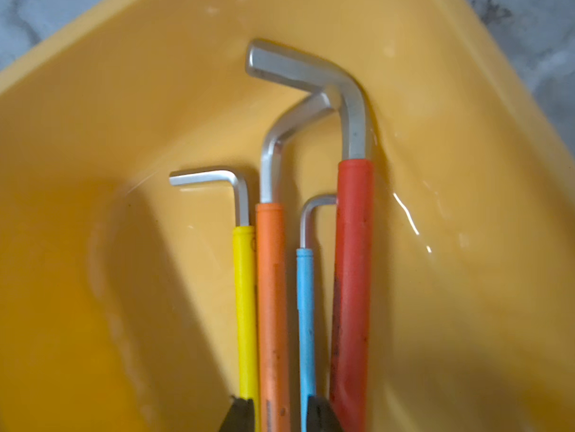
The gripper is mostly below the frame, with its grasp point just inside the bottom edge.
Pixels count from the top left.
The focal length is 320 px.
the orange-sleeved hex key at column 314, row 107 distance from lens (mm): 123
lateral correction for the orange-sleeved hex key at column 314, row 107: right
remaining end effector advance to the shallow yellow-orange plastic storage box at column 551, row 402 (mm): 13
hand-cam up/down offset from the gripper axis to the orange-sleeved hex key at column 314, row 107 (mm; positive means down): -72
L/R offset from the gripper to the shallow yellow-orange plastic storage box at column 551, row 402 (mm; use signs: + is right): 94
